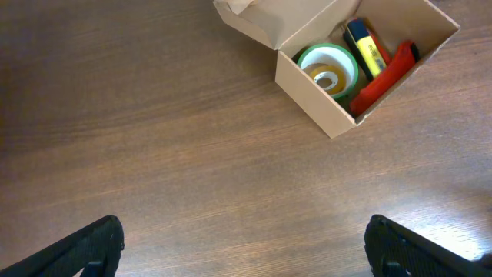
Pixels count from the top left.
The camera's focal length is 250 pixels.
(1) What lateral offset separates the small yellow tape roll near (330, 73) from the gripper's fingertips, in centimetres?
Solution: 13.5 centimetres to the right.
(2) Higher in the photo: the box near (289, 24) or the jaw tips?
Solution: The box near (289, 24).
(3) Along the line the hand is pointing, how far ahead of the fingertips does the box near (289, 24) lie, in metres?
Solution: 0.290 metres.
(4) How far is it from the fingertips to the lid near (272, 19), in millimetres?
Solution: 308 millimetres.
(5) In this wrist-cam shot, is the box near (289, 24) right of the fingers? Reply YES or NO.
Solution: YES.
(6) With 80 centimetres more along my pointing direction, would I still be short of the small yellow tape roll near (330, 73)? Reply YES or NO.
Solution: NO.
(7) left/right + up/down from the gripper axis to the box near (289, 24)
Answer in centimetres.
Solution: 5.6 centimetres to the right, 6.4 centimetres up.
